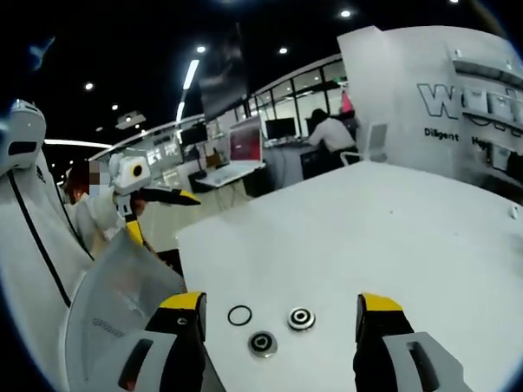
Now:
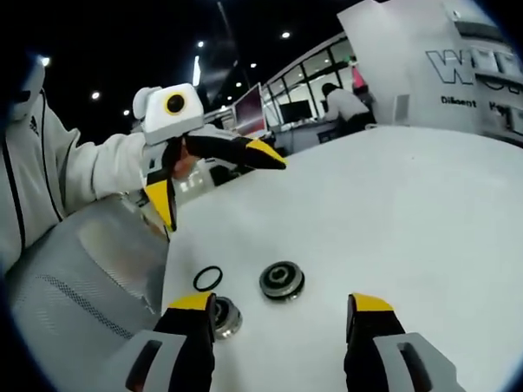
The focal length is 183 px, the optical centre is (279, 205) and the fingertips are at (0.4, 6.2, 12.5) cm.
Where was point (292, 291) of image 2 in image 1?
[308, 326]
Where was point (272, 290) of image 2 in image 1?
[298, 327]
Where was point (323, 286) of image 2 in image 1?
[326, 318]
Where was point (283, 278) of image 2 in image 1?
[303, 319]
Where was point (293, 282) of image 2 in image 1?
[309, 321]
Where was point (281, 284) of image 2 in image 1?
[301, 322]
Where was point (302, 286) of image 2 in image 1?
[314, 323]
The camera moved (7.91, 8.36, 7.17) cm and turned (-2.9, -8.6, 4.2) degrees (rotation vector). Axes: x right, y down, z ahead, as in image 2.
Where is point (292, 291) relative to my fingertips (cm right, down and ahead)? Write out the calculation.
Match in image 1: (308, 326)
Lens distortion: too large to triangulate
Depth by eye ≈ 14.8 cm
Right of the camera ≈ 1.1 cm
Down from the camera ≈ 7.5 cm
Offset = (right, down, depth) - fingertips = (1.1, 7.5, 14.8) - (0.4, 6.2, 12.5) = (0.7, 1.3, 2.3) cm
If I closed now, would that point be between the fingertips? no
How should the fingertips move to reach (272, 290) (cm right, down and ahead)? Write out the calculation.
Match in image 1: (298, 327)
Lens distortion: too large to triangulate
Depth by eye ≈ 15.0 cm
Right of the camera ≈ -0.6 cm
Down from the camera ≈ 7.5 cm
Offset = (right, down, depth) - fingertips = (-0.6, 7.5, 15.0) - (0.4, 6.2, 12.5) = (-1.0, 1.3, 2.5) cm
If I closed now, would that point be between the fingertips? no
